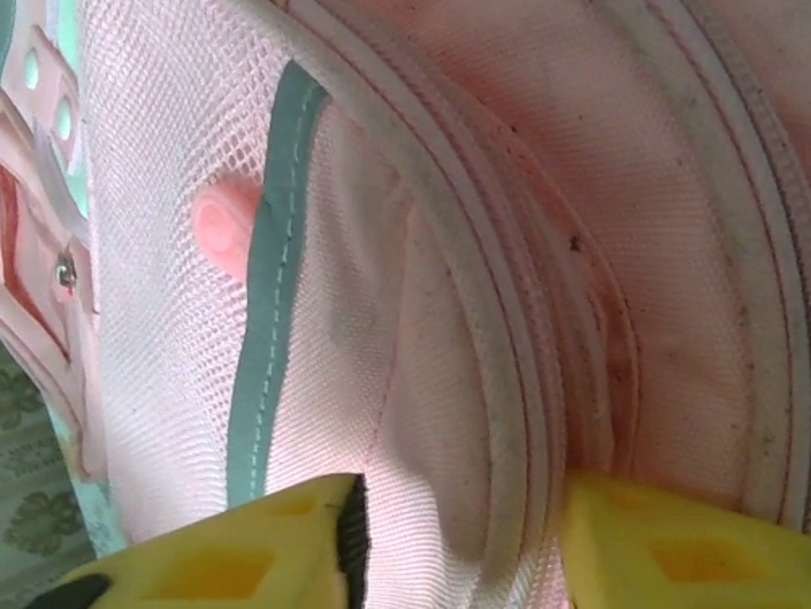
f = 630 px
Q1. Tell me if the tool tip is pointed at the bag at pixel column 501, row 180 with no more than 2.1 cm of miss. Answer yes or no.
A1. No

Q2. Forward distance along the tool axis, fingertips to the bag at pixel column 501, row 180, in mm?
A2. 12 mm

